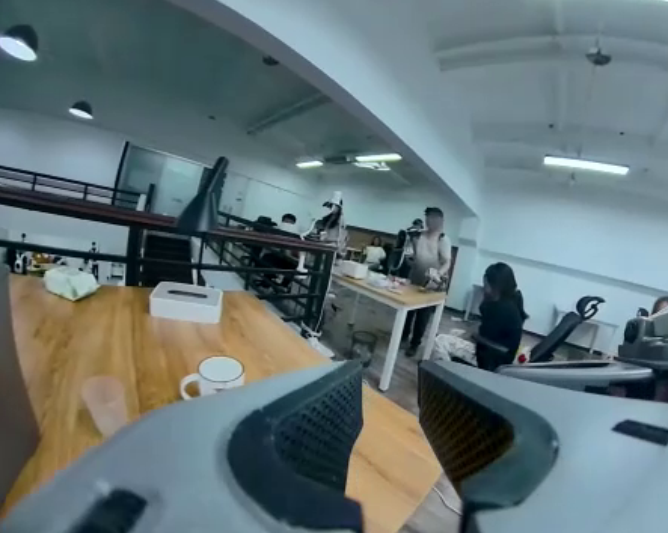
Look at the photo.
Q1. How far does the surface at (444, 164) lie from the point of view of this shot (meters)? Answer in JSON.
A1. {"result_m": 2.54}

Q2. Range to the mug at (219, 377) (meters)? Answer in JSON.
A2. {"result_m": 0.36}

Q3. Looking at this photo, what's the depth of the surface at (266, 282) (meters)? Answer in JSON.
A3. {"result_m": 3.08}

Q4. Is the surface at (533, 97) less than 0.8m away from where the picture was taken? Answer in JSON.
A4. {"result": false}

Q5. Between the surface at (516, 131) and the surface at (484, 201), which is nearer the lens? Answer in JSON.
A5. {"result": "surface at (516, 131)"}

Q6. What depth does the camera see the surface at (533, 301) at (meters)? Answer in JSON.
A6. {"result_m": 3.22}

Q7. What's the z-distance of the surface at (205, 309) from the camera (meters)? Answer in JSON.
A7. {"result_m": 0.69}

